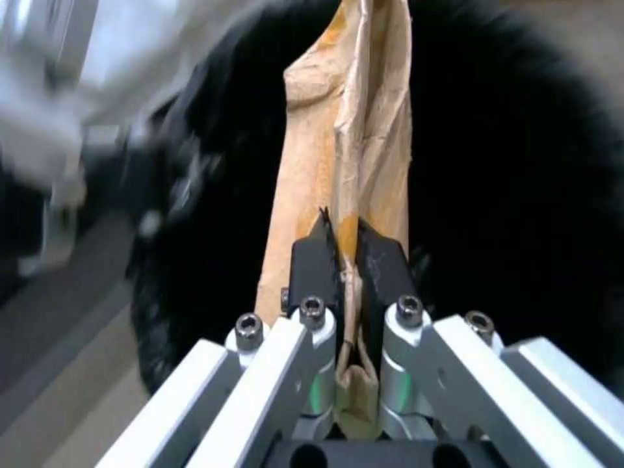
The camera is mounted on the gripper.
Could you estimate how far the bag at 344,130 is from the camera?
12.6 centimeters, roughly.
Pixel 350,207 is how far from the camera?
Estimated at 12.2 centimeters.
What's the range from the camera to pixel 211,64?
The depth is 21.6 centimeters.
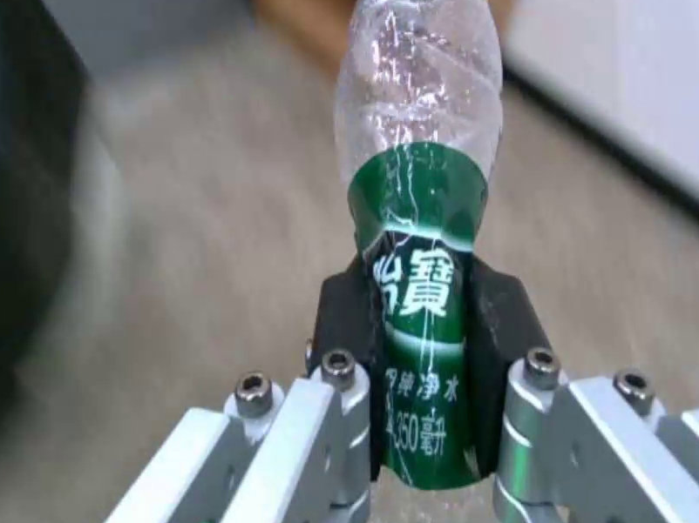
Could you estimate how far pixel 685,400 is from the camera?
56.0 centimeters, roughly.
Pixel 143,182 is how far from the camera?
Estimated at 62.7 centimeters.
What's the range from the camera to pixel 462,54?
The depth is 12.7 centimeters.
